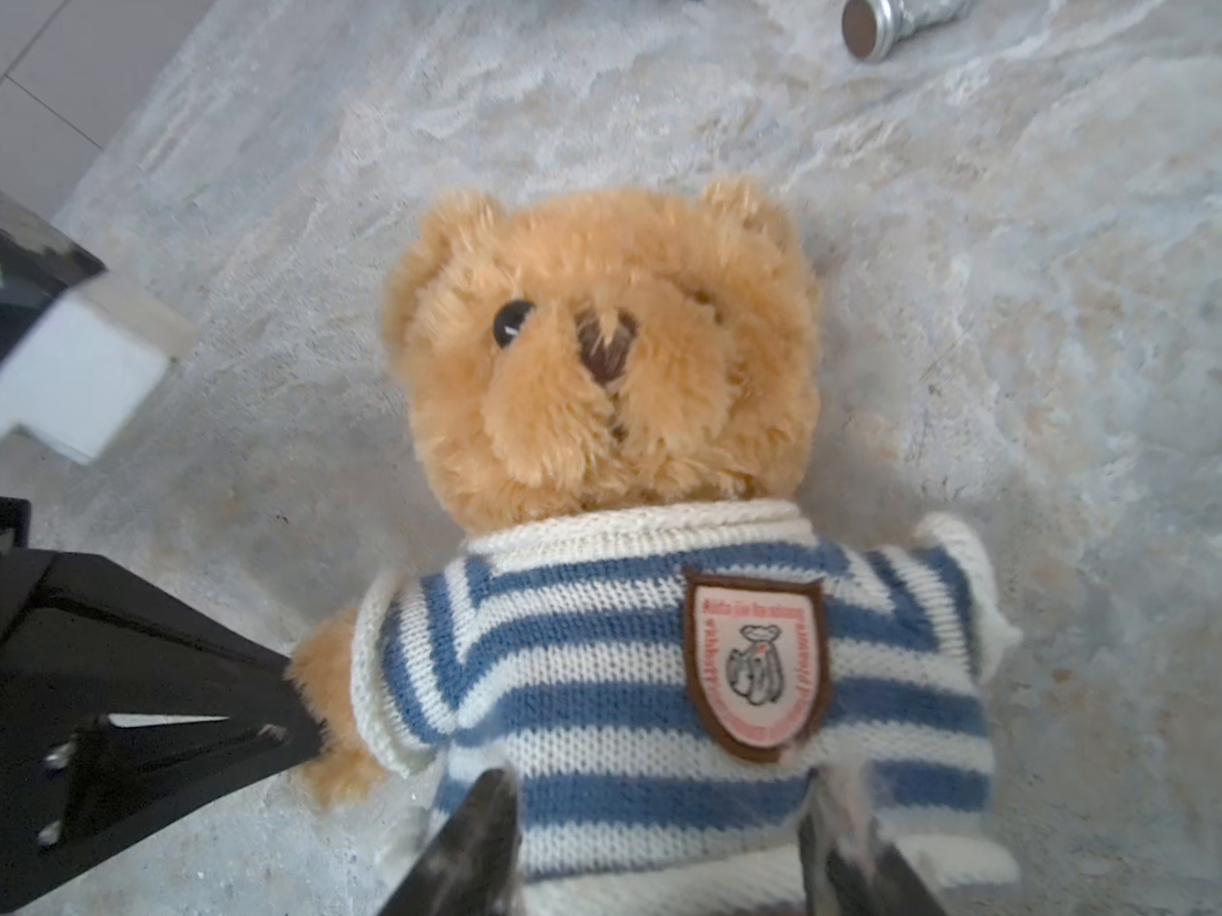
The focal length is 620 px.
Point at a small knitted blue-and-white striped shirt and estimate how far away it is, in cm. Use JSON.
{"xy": [523, 655], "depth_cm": 14.3}
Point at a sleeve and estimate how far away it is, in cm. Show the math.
Location: (395, 697)
Edge pixels: (351, 676), (436, 672)
Size in the image = sqrt((436 - 351)^2 + (676 - 672)^2) = 85 px
True size ≈ 2.4 cm
Depth = focal length * true size / size in the image = 620 * 2.4 / 85 = 17.5 cm
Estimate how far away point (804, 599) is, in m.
0.144
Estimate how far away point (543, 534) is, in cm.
16.0
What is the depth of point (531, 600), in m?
0.150
